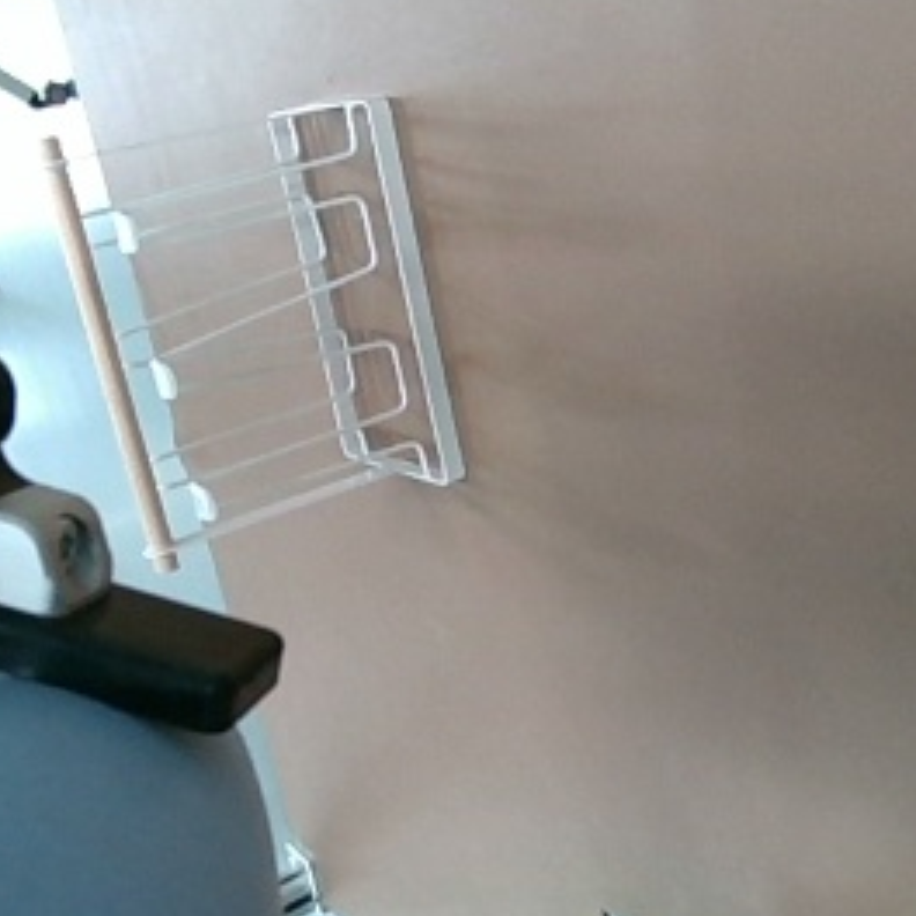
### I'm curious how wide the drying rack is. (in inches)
7.5 in

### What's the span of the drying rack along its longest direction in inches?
11.2 in

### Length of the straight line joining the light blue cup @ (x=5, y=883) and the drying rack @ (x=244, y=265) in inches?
35.3 in

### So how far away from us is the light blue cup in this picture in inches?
5.2 in

